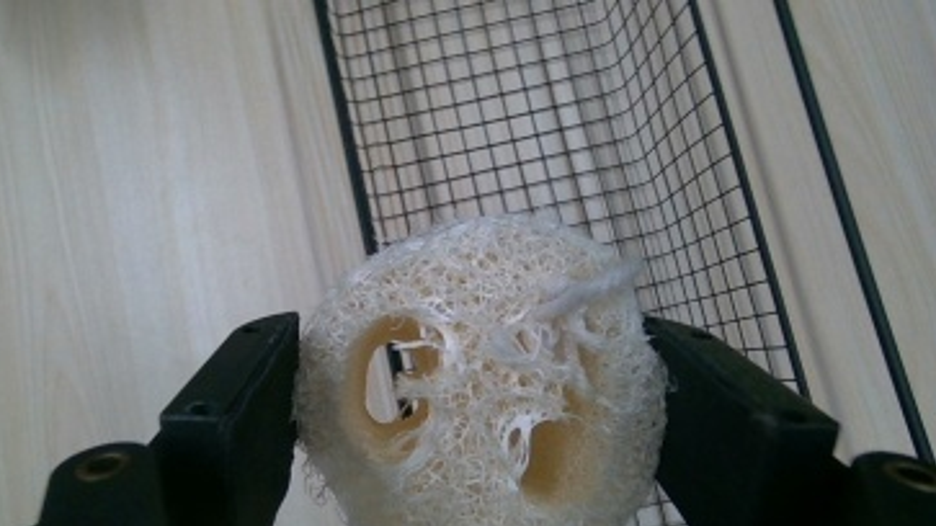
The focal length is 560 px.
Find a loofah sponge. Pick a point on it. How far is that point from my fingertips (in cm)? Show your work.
Where the fingertips would meet: pixel (455, 352), depth ≈ 11.2 cm
Loofah sponge: pixel (493, 480), depth ≈ 8.3 cm
Forward = object depth − fingertip depth = 8.3 − 11.2 = -2.9 cm
Right of the fingertips ≈ 0.3 cm
Down from the fingertips ≈ 1.7 cm
Total distance = √(forward² + right² + down²) = √((-2.9)² + 0.3² + 1.7²) = 3.4 cm
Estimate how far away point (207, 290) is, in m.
0.29
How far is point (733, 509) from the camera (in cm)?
7.2
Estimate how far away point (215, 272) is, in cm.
28.9
